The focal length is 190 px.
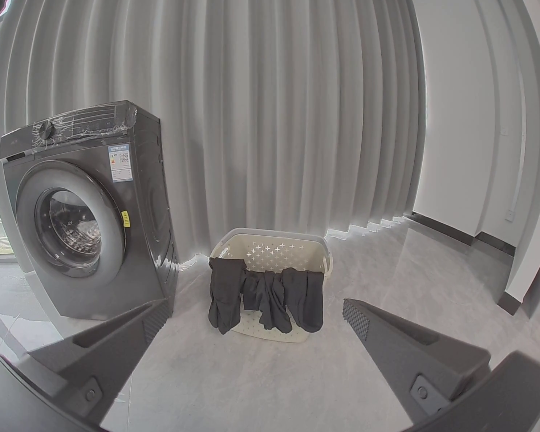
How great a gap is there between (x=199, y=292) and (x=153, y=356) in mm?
389

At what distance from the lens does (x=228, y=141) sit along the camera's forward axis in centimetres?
98.2

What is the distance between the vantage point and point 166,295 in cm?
66.5

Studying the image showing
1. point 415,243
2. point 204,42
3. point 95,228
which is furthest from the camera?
point 415,243

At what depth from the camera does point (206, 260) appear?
1136 millimetres

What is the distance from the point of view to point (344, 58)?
1.007m

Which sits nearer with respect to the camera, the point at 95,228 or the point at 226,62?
the point at 95,228

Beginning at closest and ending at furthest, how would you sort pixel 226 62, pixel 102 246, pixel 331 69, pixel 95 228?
1. pixel 102 246
2. pixel 95 228
3. pixel 226 62
4. pixel 331 69

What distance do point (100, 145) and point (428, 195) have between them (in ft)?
7.993

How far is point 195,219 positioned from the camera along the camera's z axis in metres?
1.073

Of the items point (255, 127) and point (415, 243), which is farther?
point (415, 243)

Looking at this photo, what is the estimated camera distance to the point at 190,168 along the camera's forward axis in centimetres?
96.7

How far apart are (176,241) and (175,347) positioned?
56.6 centimetres

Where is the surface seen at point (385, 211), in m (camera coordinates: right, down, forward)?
(1.073, -0.034, 1.621)

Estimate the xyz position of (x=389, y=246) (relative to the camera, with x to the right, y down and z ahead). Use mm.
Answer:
(912, 237, 1318)

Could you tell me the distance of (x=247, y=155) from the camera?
98.2 centimetres

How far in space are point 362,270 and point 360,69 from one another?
1.335 meters

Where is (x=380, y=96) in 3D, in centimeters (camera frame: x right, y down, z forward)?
(84.6, -88.3, 116.1)

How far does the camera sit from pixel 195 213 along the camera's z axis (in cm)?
106.0

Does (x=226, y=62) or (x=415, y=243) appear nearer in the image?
(x=226, y=62)

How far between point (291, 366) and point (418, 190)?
2038 mm

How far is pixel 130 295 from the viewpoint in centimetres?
59.0

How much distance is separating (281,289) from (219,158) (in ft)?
2.569
